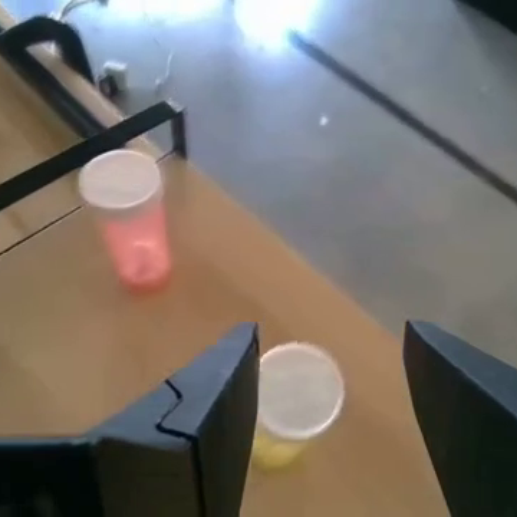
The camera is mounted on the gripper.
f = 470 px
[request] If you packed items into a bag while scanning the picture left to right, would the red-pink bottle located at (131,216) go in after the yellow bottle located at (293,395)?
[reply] No.
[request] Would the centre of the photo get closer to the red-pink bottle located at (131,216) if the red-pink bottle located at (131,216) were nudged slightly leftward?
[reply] No.
